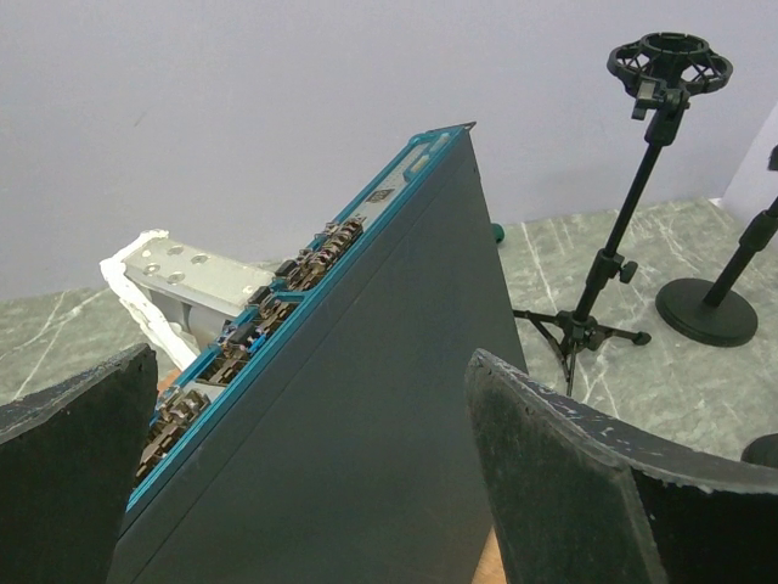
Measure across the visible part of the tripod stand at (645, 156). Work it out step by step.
True span ≈ 33.4 cm
Opposite edges: (564, 372), (691, 37)
Span in the image = sqrt((691 - 564)^2 + (372 - 37)^2) = 358 px
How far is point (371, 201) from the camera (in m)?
0.337
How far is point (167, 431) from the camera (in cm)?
20.7
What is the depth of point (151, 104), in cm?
56.7
